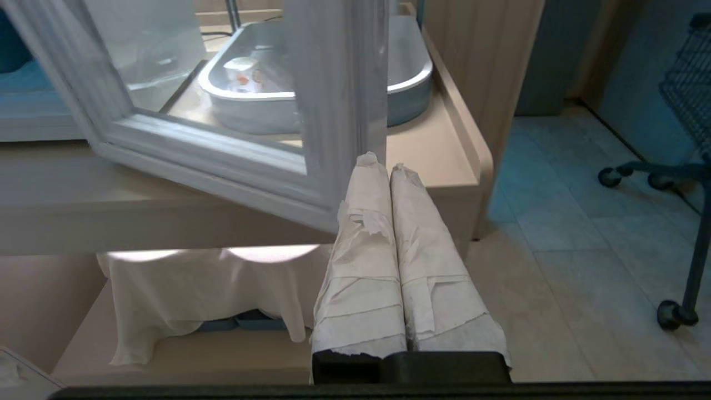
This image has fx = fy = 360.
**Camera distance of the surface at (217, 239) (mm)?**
471 mm

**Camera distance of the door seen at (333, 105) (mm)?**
249 mm

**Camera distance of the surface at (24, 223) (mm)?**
444 mm

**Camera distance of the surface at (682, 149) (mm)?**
1526 mm

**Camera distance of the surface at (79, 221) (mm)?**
444 mm

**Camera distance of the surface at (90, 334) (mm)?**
830 mm

